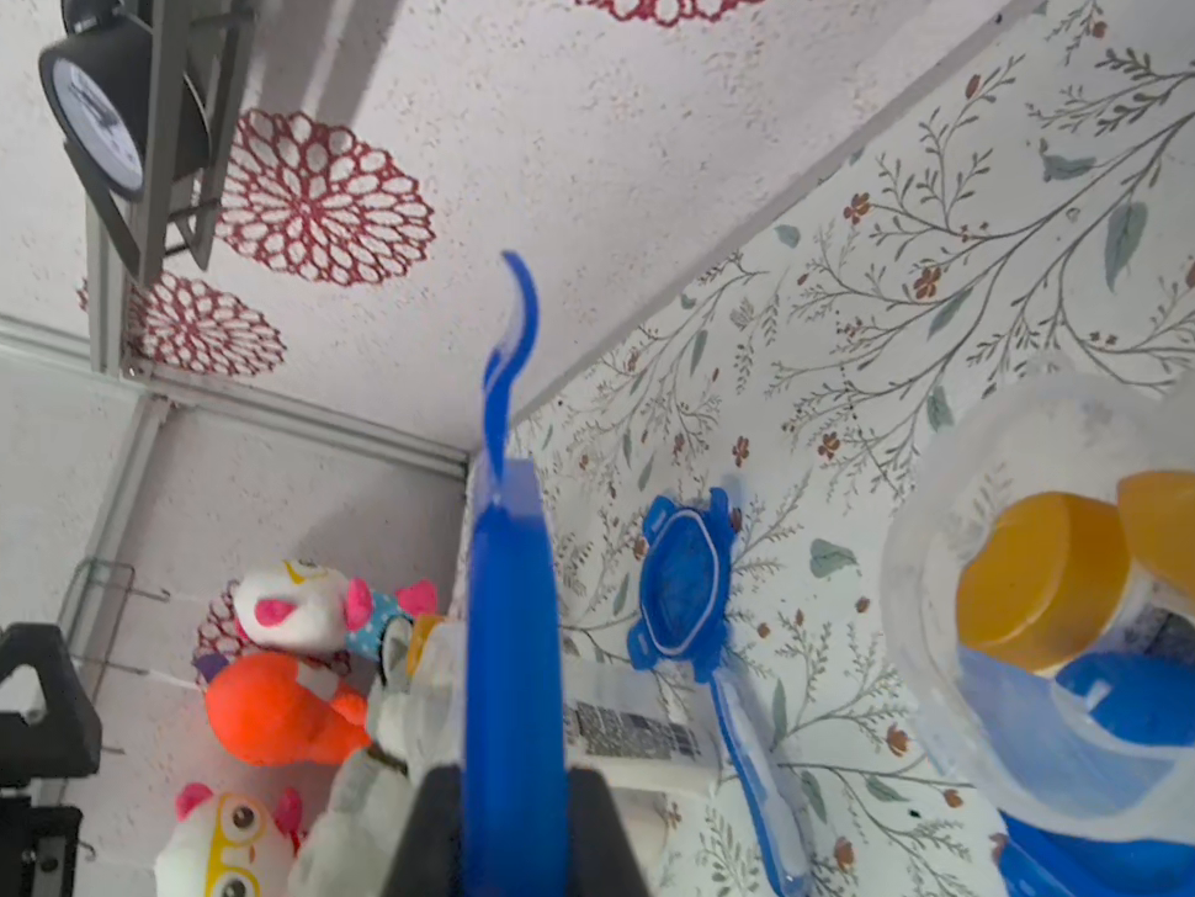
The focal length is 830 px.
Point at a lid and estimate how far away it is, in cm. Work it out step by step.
Pixel: (1045, 577)
Edge pixels: (1009, 664), (1078, 496)
Apparent span = √((1078 − 1009)² + (664 − 496)²) = 182 px
Real span ≈ 3.8 cm
Distance from the camera = focal length × real span / apparent span = 830 × 3.8 / 182 = 17.3 cm
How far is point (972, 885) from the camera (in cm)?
30.4
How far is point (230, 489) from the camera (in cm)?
95.8
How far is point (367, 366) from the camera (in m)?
0.893
